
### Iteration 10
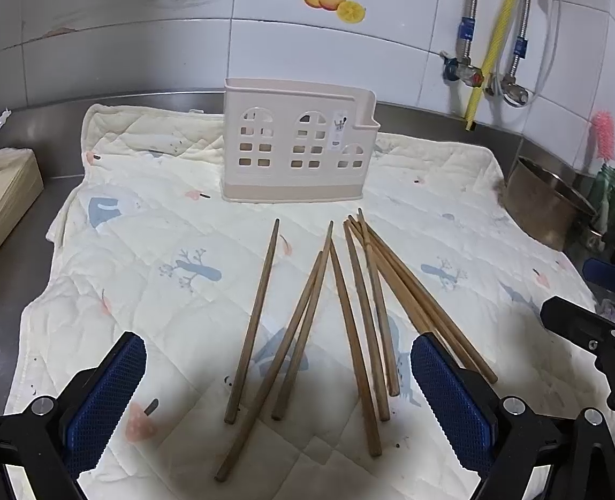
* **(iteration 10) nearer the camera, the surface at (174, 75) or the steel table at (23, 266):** steel table at (23, 266)

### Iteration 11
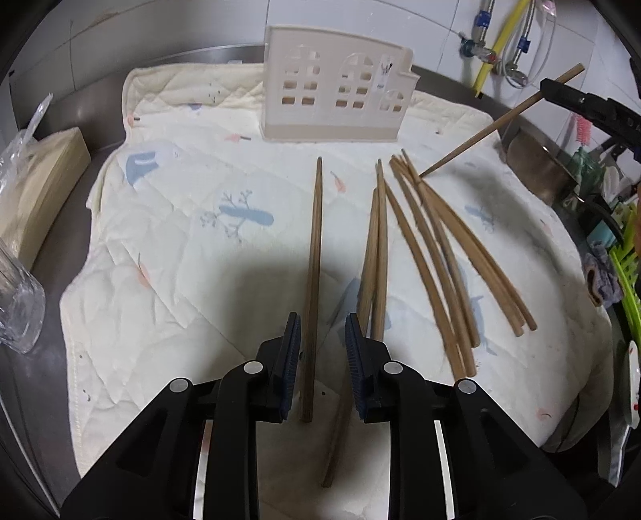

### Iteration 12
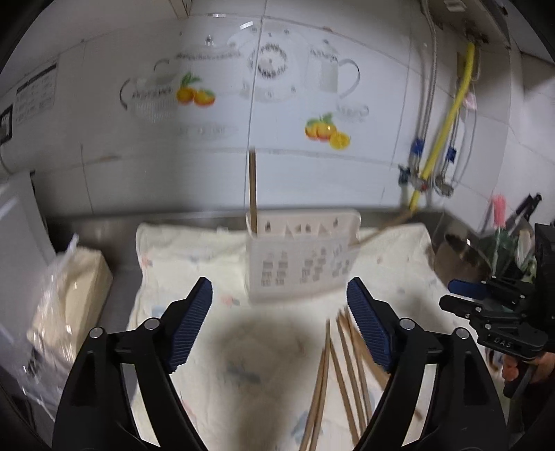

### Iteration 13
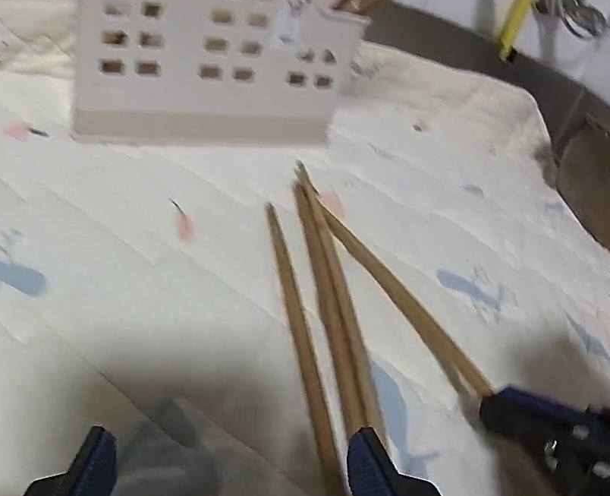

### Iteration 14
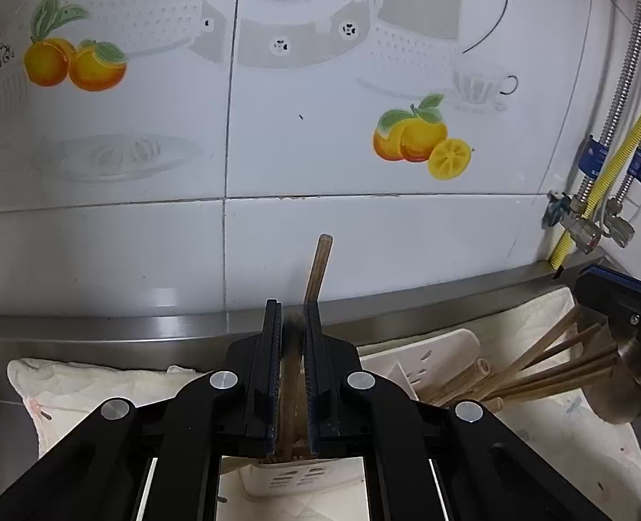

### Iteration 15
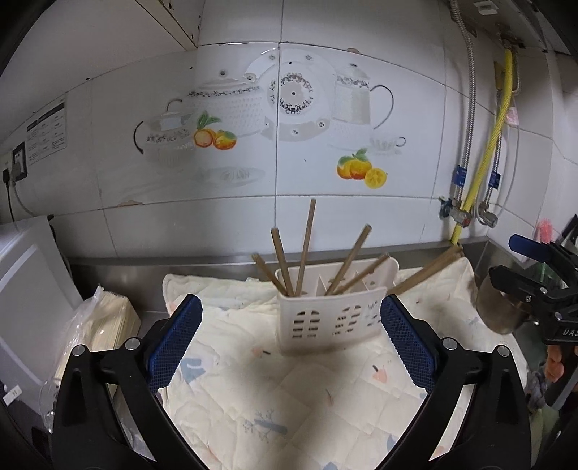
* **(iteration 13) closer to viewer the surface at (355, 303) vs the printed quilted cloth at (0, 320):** printed quilted cloth at (0, 320)
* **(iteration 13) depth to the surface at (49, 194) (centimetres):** 22.9
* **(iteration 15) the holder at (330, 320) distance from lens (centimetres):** 29.7
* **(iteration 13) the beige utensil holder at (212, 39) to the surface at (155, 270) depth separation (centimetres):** 5.5
